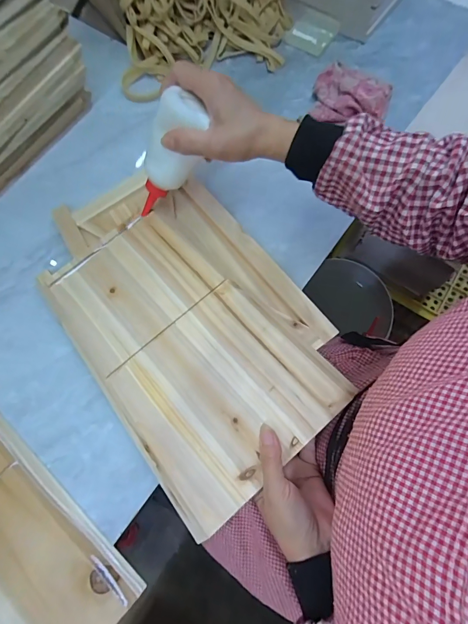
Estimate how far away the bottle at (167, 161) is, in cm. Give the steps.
Opposite edges: (178, 86), (143, 216)
Real size: about 15.7 cm
Apparent size = sqrt((178 - 143)^2 + (216 - 86)^2) = 135 px
Focal length: about 330 px
Depth = focal length * real size / apparent size = 330 * 15.7 / 135 = 38.4 cm
